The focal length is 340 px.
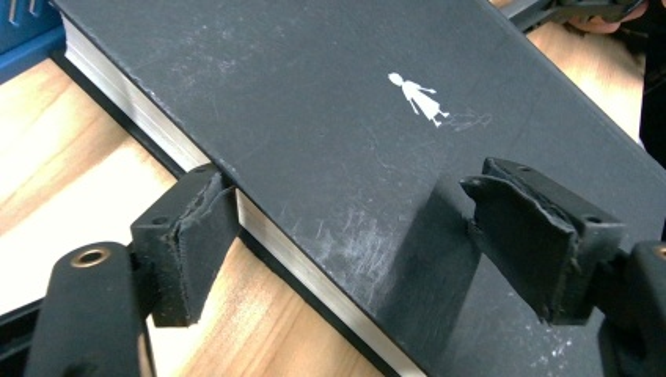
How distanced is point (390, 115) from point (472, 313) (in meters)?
0.061

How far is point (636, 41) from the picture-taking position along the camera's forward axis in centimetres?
27.3

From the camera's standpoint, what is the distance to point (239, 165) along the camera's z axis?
3.45 inches

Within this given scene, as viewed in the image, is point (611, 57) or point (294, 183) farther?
point (611, 57)

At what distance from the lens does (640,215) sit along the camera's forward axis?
0.128m

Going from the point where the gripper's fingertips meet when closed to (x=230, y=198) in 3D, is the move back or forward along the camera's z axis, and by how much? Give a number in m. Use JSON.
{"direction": "back", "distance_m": 0.020}

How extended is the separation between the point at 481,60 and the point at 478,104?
0.023m

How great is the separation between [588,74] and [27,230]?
0.312 metres

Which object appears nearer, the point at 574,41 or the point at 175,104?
the point at 175,104

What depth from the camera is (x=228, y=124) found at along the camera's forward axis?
9.0 cm

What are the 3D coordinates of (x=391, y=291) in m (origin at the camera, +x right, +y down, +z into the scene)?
(0.015, 0.026, 0.087)

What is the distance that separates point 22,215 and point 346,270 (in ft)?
0.309

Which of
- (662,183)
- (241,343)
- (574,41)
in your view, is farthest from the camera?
(574,41)

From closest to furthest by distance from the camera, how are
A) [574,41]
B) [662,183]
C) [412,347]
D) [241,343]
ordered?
[412,347] < [241,343] < [662,183] < [574,41]

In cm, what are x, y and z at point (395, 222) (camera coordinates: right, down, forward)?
(1.7, 0.9, 9.4)

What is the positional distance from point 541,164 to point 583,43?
7.68 inches

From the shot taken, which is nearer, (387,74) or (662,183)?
(387,74)

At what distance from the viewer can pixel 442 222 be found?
0.321ft

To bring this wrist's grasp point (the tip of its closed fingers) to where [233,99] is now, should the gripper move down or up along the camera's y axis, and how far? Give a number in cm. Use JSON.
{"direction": "up", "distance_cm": 2.0}

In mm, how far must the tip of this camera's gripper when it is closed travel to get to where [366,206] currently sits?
18

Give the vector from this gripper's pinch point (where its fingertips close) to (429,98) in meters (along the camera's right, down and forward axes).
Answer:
(0.028, -0.026, 0.006)

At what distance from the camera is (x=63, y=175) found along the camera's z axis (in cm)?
10.5

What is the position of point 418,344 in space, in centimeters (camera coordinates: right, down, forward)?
(2.1, 3.9, 8.4)

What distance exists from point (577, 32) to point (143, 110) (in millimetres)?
296

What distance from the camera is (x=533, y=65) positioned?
142mm

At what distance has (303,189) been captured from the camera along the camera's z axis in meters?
0.090

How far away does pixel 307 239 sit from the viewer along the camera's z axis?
0.086 m
